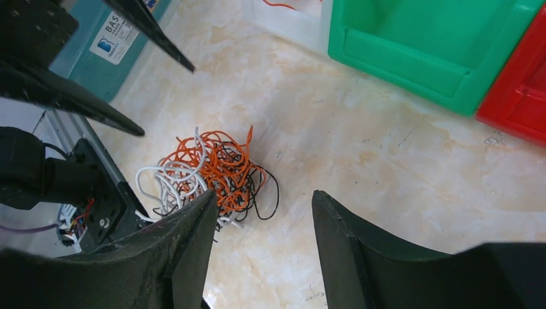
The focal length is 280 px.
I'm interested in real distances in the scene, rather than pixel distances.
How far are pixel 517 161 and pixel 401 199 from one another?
77 millimetres

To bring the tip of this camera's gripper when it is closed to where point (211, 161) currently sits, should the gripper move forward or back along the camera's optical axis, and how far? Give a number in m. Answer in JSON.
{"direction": "forward", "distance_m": 0.093}

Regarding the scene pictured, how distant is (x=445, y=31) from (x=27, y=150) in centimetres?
47.3

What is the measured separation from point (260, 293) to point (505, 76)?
0.795ft

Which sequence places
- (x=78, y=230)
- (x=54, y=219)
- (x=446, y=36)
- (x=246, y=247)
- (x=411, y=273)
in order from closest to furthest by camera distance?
(x=411, y=273) → (x=446, y=36) → (x=246, y=247) → (x=78, y=230) → (x=54, y=219)

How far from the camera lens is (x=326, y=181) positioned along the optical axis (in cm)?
24.7

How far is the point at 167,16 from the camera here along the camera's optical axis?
0.444 m

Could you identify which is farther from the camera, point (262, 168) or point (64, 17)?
point (262, 168)

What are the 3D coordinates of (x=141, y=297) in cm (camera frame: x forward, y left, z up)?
(6.1, 2.9, -3.1)

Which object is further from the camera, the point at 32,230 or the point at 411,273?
the point at 32,230

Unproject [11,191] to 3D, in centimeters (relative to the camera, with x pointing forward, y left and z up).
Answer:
(32.6, 31.0, -4.1)

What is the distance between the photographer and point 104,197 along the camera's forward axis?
1.302 ft

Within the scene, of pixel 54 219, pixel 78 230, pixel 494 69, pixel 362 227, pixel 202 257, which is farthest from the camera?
pixel 54 219

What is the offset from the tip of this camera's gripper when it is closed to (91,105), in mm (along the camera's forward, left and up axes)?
(16, 105, 51)

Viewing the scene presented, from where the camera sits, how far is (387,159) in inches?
8.84

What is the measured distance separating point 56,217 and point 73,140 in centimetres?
14.5

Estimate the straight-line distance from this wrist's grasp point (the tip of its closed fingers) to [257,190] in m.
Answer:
0.122

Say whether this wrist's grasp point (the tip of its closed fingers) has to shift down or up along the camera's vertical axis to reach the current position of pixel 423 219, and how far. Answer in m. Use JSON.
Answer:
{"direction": "down", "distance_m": 0.026}

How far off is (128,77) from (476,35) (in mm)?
471

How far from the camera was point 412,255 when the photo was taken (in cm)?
6.2

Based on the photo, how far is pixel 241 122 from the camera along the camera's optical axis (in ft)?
1.029

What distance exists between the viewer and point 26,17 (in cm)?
15.8

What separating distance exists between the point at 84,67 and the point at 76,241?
25.7 cm

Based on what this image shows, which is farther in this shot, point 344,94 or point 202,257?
point 344,94

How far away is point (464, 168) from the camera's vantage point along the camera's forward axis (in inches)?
7.74

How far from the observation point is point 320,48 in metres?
0.243

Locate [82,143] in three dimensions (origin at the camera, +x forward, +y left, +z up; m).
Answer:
(0.470, 0.325, 0.021)
